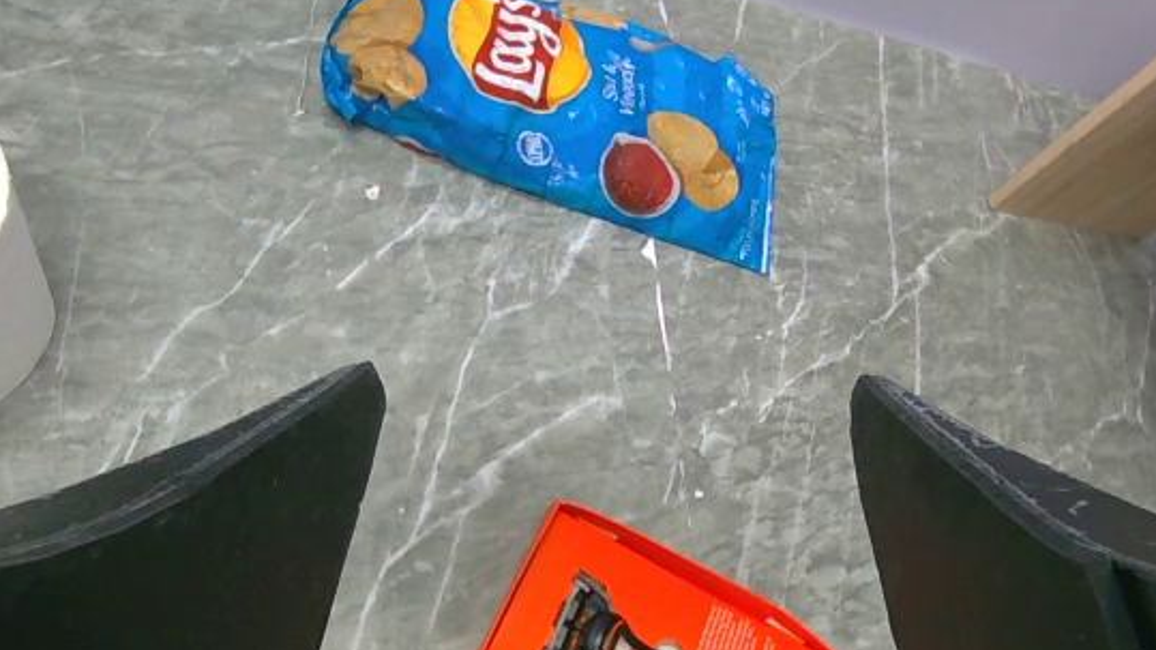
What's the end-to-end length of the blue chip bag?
about 30.4 cm
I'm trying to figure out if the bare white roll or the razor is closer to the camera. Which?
the bare white roll
